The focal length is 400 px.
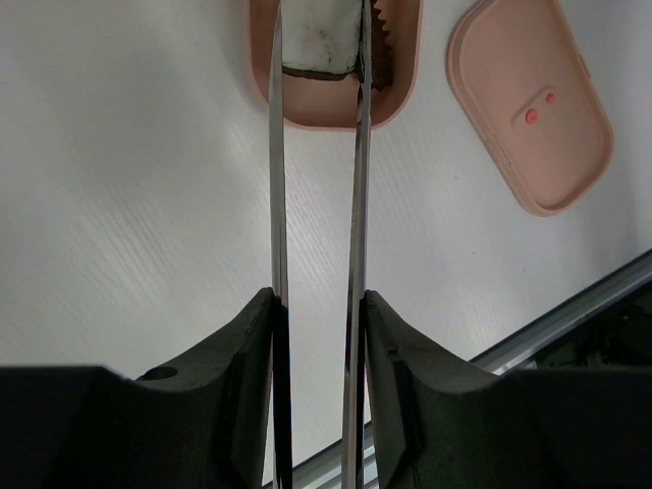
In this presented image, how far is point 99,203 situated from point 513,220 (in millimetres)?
320

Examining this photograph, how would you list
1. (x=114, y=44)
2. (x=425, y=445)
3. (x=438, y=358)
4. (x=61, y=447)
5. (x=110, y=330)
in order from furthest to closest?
(x=110, y=330)
(x=114, y=44)
(x=438, y=358)
(x=425, y=445)
(x=61, y=447)

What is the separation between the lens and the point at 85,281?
0.258 meters

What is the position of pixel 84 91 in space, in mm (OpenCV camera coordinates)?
(-141, -91, 228)

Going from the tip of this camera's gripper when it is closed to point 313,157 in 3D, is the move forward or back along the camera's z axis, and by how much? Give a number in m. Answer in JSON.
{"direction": "forward", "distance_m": 0.128}

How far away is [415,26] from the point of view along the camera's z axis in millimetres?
236

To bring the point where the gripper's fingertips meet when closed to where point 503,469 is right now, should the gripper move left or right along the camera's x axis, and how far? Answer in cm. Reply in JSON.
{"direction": "right", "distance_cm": 2.0}

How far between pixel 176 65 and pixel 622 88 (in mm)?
358

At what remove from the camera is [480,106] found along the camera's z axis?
0.299 meters

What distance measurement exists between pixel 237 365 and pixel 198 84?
0.706ft

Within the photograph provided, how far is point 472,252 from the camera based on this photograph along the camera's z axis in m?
0.340

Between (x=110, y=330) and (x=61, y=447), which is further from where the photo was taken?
(x=110, y=330)

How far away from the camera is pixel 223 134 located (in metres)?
0.256

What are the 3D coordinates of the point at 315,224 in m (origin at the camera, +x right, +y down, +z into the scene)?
(-0.009, -0.017, 0.292)

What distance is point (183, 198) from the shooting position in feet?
0.856

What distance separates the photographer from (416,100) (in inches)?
11.30

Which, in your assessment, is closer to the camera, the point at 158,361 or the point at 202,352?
the point at 202,352

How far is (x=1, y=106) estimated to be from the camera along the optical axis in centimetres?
21.9

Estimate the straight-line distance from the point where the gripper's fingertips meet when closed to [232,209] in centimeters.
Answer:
14.5

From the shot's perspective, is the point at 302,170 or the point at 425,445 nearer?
the point at 425,445

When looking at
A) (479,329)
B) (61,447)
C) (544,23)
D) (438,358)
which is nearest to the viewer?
(61,447)

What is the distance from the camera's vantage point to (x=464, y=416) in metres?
0.048

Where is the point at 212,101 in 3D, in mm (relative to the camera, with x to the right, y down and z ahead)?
(-73, -93, 249)

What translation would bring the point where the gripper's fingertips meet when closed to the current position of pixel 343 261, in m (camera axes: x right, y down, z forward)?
(0.014, -0.009, 0.158)

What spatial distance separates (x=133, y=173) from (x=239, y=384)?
0.212 meters

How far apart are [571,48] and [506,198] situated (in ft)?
0.401

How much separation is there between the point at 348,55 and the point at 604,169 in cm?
28.7
